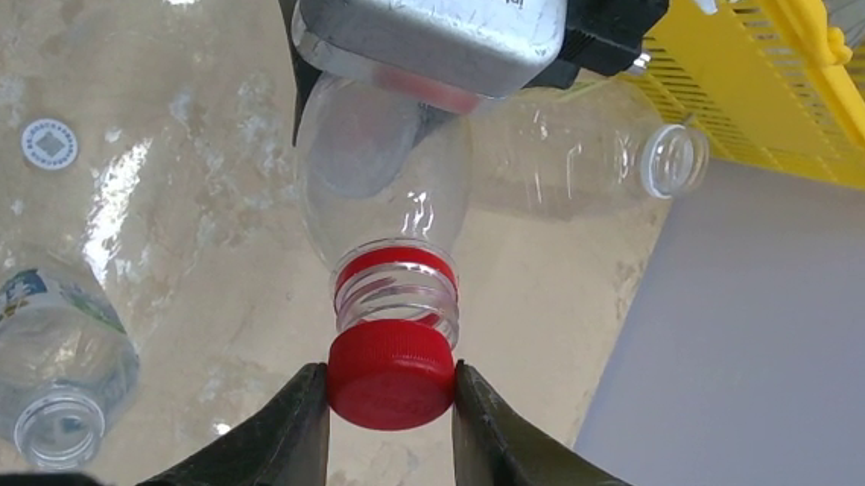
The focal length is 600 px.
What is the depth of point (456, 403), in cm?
13.1
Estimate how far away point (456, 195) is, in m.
0.164
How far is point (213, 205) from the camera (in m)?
0.419
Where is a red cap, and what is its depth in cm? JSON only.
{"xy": [389, 366], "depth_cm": 13.3}
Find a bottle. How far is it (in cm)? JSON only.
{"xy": [382, 158], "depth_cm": 15.9}
